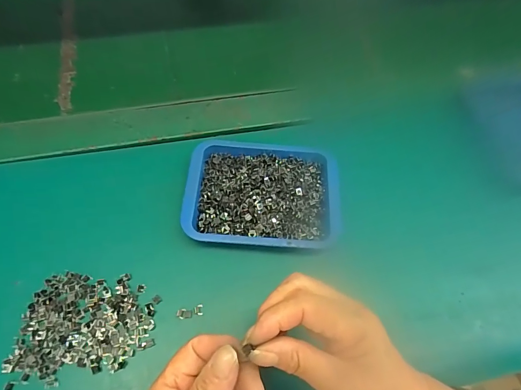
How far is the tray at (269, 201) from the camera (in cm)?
36.2
